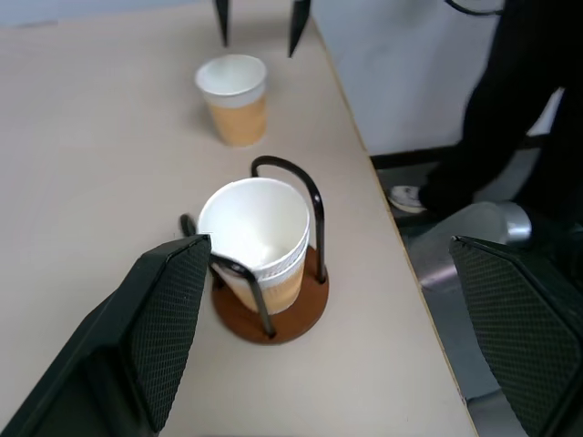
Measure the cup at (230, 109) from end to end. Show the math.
Physical span ~ 9.3 cm
Edges: (230, 55), (230, 144)
Apparent span = 144 - 55 = 89 px
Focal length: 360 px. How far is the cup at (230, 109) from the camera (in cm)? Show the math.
Depth = focal length * physical span / apparent span = 360 * 9.3 / 89 = 37.6 cm
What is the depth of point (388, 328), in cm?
29.7
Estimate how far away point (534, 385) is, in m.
0.069
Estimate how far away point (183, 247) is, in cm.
8.7
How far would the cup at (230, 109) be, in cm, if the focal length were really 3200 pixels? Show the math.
Depth = focal length * physical span / apparent span = 3200 * 9.3 / 89 = 334.4 cm
